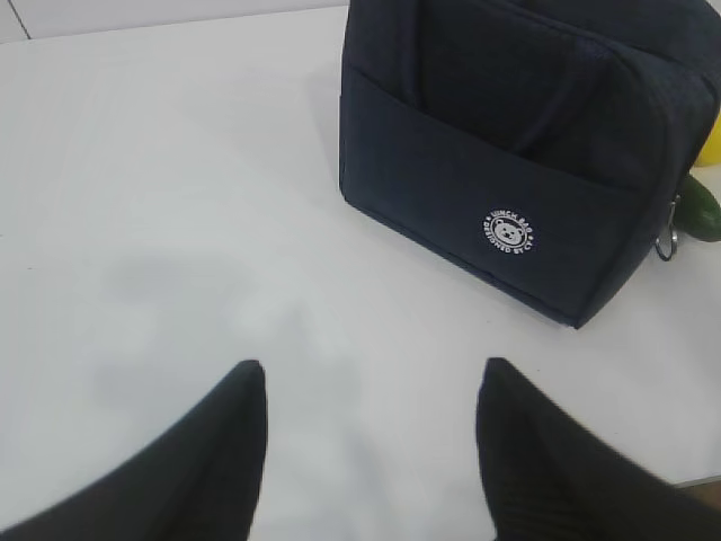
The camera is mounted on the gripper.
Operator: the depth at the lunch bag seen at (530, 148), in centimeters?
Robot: 30.4 centimeters.
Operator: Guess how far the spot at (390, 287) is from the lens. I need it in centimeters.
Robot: 43.3 centimeters.
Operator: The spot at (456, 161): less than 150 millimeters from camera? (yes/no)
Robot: No.
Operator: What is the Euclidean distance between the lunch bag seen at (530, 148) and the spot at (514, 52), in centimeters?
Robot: 5.4 centimeters.
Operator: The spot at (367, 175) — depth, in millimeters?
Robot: 416 millimeters.
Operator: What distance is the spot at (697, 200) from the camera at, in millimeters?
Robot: 435 millimeters.
